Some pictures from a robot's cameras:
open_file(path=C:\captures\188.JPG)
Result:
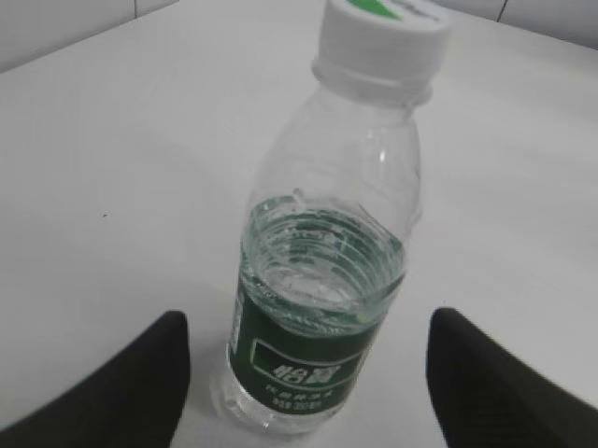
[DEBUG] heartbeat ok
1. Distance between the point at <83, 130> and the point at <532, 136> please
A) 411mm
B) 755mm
A
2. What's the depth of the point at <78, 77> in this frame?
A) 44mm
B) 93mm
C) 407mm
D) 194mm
C
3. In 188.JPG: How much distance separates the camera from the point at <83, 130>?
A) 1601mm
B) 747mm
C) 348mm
C
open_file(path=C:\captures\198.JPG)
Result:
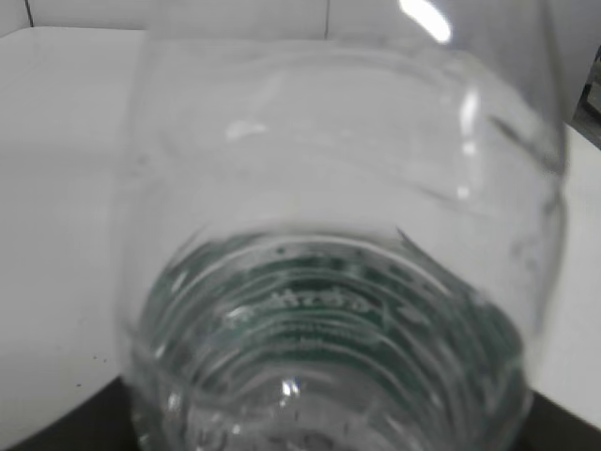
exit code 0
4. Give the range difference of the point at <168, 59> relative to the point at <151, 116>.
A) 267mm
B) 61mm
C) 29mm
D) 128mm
D
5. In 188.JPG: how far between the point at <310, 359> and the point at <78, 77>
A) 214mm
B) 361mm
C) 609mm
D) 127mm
B
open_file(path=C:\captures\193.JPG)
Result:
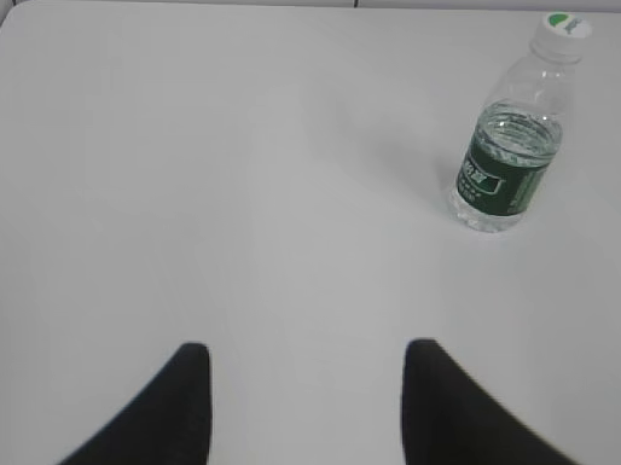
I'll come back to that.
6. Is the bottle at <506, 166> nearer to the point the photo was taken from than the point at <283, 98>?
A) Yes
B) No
A
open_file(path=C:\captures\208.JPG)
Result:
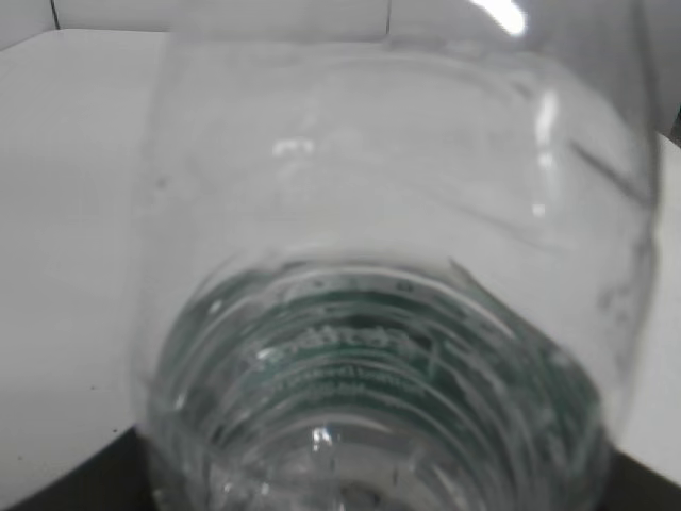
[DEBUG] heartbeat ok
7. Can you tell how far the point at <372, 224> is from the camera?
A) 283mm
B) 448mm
A
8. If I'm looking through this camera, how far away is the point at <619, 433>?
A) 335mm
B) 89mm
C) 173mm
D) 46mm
C
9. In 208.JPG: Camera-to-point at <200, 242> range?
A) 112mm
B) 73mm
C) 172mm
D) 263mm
D
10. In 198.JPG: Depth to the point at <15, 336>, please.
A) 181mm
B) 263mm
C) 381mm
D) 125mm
A
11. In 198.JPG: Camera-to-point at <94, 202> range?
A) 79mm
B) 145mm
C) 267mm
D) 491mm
C
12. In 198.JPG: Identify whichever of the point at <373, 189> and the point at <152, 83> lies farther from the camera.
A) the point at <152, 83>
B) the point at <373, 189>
A
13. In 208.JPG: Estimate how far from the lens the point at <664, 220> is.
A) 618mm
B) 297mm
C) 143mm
B
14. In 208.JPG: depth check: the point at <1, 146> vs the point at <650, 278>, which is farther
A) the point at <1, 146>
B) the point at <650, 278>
A
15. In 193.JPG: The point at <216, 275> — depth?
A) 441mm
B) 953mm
A
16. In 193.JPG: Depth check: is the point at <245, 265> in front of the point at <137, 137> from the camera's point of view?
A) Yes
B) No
A
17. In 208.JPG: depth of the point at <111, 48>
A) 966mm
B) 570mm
B
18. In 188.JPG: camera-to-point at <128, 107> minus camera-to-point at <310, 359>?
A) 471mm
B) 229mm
B
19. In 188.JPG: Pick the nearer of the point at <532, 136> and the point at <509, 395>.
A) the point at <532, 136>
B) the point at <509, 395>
B
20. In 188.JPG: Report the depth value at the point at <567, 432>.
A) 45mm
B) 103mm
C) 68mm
C
